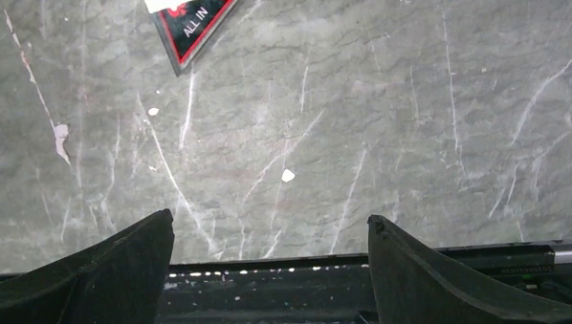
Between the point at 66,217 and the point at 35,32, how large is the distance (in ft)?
0.497

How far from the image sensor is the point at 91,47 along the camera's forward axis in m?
0.282

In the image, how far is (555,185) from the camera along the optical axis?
278mm

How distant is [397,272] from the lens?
10.8 centimetres

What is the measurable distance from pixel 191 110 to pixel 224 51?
0.049 meters

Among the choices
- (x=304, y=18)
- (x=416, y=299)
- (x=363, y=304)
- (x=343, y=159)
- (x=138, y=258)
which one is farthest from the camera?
(x=363, y=304)

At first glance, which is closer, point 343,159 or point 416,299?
point 416,299

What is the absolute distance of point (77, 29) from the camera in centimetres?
27.8

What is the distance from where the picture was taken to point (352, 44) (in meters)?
0.259

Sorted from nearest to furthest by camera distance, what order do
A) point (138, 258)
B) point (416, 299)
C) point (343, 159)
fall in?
1. point (416, 299)
2. point (138, 258)
3. point (343, 159)

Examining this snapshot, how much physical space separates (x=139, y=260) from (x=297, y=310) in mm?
261

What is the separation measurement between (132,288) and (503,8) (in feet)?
0.797

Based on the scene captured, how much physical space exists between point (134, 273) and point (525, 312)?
0.302 ft

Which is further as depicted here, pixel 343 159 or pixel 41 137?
pixel 41 137

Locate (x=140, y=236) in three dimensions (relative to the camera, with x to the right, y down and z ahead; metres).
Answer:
(-0.041, 0.021, 0.117)

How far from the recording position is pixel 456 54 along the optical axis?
25.3 cm

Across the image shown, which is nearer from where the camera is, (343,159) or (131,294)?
(131,294)

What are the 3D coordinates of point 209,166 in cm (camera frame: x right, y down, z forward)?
(-5.7, 0.4, 30.8)

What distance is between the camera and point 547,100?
25.6 cm

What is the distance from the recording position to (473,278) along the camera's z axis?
0.287 ft

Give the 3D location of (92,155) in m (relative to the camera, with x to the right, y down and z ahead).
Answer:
(-0.149, -0.005, 0.318)

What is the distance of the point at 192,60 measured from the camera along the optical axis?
0.908 feet
